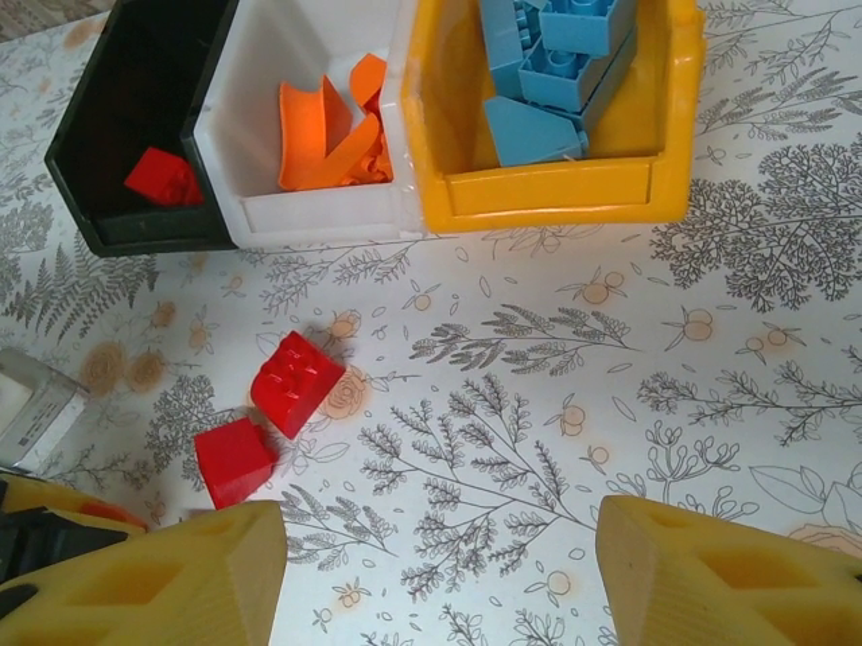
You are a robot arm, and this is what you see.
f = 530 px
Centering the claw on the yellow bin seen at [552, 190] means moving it 5 cm to the right and 3 cm up.
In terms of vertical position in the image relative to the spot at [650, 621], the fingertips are further up.
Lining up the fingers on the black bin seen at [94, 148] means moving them 22 cm to the left and 3 cm up.
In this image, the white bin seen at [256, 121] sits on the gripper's left.
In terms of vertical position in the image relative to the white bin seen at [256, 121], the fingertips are further down.
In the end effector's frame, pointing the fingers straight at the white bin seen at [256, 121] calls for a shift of 10 cm to the left and 5 cm up.
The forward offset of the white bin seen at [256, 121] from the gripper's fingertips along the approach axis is 26 cm.
